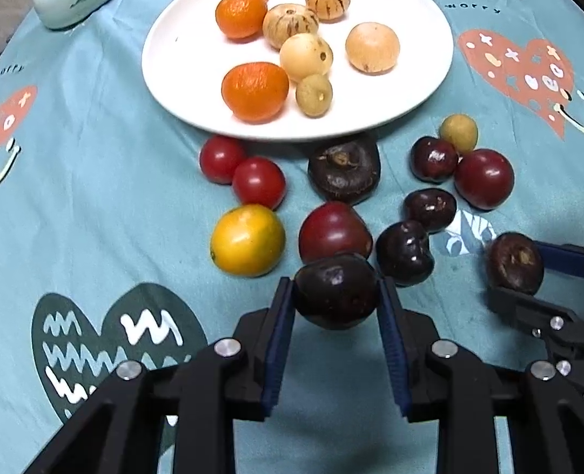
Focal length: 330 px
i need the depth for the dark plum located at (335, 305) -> 11.4 cm
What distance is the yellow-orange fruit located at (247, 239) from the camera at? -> 16.5 cm
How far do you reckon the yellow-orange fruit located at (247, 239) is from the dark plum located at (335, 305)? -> 6.7 cm
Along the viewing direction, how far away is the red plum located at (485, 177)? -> 17.3 cm
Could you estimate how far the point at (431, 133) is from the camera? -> 21.2 cm
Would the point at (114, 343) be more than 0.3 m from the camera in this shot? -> no
